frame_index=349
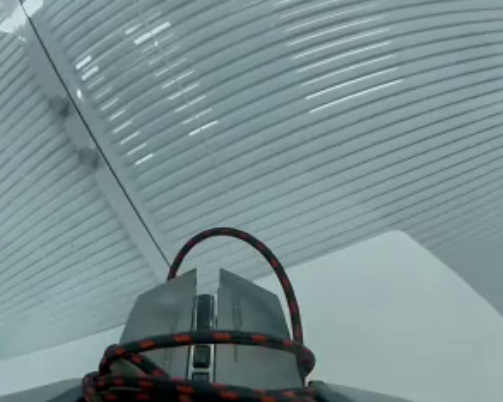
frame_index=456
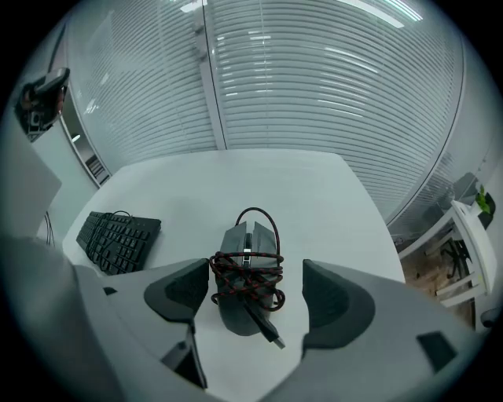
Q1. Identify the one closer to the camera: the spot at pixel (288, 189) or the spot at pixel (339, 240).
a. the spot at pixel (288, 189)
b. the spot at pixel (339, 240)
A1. b.

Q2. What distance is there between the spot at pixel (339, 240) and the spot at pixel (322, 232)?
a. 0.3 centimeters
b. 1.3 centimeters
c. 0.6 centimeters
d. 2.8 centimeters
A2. d.

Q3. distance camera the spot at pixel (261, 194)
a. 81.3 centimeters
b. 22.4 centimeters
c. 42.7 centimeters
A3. b.

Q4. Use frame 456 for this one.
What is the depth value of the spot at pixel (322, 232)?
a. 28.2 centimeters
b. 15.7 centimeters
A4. b.

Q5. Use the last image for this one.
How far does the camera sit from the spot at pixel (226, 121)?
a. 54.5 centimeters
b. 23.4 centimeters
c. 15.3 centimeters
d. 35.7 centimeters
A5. d.

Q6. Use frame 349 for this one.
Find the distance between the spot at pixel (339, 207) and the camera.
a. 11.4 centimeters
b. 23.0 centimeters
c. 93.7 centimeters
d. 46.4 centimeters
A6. d.

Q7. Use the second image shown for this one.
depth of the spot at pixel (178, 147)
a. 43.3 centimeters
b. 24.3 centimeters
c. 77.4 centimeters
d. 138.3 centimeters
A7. a.

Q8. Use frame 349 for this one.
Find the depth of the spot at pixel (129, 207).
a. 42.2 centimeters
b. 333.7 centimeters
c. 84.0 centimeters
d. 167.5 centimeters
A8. a.

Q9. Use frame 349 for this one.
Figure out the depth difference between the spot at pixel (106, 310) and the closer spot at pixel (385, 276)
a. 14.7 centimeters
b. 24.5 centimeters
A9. a.

